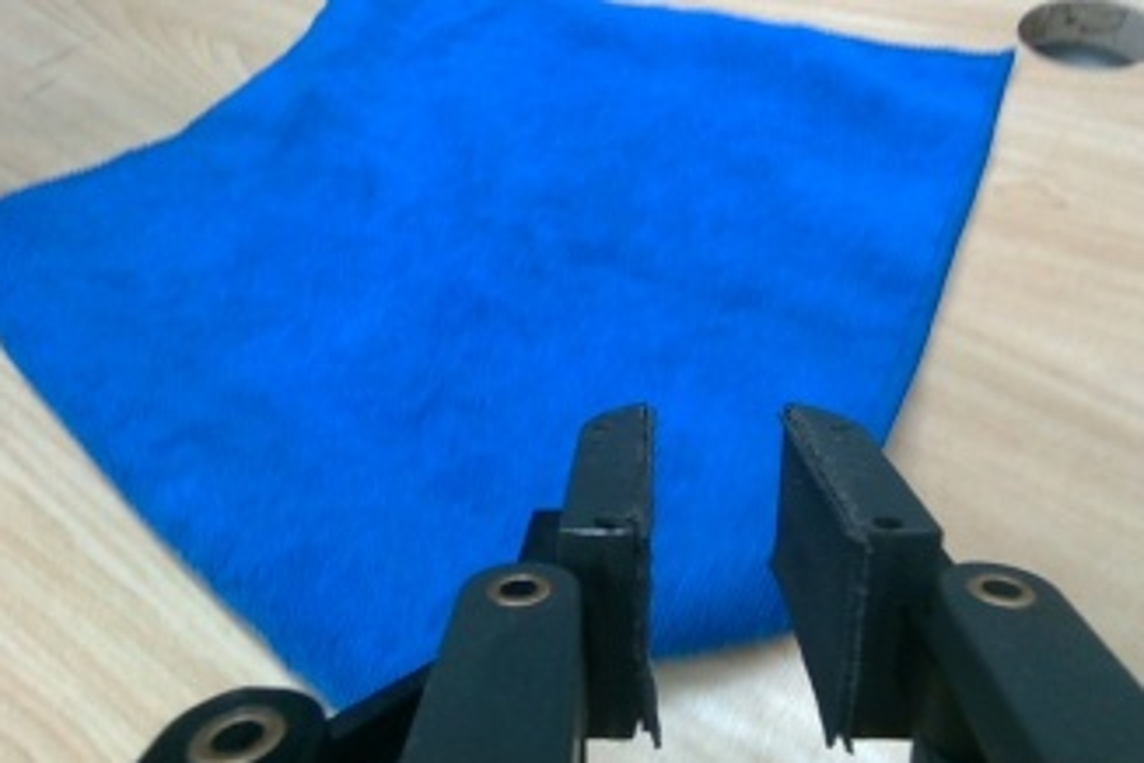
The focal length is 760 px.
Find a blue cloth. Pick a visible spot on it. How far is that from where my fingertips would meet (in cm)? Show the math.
Where the fingertips would meet: at (712, 463), depth ≈ 11.2 cm
Blue cloth: at (533, 215), depth ≈ 24.8 cm
Ahead = object depth - fingertip depth = 24.8 - 11.2 = 13.6 cm
Right of the fingertips ≈ -4.8 cm
Down from the fingertips ≈ -7.3 cm
Straight-line distance = √(ahead² + right² + down²) = √(13.6² + (-4.8)² + (-7.3)²) = 16.2 cm
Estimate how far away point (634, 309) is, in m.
0.219
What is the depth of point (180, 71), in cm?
33.4
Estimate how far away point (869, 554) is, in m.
0.074
